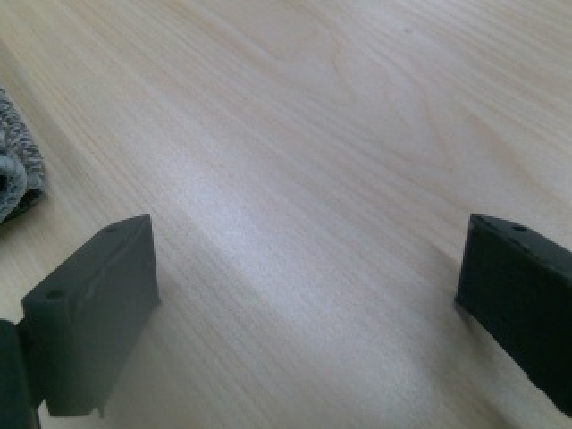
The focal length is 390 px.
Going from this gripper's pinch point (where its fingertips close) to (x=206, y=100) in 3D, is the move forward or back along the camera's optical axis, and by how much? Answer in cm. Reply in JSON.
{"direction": "forward", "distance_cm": 2.3}

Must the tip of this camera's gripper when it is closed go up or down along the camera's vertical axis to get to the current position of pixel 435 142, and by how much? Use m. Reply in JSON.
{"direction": "up", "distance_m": 0.032}

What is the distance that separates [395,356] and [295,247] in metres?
0.038

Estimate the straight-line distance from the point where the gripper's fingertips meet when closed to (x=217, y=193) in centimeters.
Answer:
3.0

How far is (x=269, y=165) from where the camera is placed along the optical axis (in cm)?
12.2

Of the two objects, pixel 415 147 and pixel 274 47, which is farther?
pixel 274 47

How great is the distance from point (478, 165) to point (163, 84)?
0.110 metres

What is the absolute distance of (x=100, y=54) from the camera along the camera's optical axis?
146mm

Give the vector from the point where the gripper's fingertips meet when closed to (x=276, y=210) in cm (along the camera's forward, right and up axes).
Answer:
(0.2, -0.8, 1.0)

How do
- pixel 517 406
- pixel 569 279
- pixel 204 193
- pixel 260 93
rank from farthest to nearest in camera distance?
pixel 260 93, pixel 204 193, pixel 517 406, pixel 569 279

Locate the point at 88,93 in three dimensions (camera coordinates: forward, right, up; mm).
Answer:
(136, -71, 43)

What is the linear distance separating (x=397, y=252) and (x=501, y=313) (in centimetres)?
3.4

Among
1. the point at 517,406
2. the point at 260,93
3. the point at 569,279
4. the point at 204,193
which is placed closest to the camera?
the point at 569,279

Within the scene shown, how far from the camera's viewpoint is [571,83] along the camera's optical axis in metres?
0.142

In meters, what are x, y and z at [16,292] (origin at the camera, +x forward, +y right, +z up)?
(0.101, -0.073, -0.021)

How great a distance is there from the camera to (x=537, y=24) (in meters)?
0.158

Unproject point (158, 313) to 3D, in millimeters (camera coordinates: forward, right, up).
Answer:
(99, -33, -26)

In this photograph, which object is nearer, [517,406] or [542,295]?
[542,295]

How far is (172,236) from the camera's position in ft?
0.361

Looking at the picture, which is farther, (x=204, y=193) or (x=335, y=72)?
(x=335, y=72)

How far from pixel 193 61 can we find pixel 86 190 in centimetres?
6.3

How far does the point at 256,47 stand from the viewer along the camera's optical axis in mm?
149

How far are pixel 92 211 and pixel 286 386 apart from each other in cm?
7.5

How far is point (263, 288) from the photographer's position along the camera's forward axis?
10.3 centimetres

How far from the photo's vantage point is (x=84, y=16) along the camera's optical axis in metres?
0.157

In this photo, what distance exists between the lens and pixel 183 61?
14.5cm
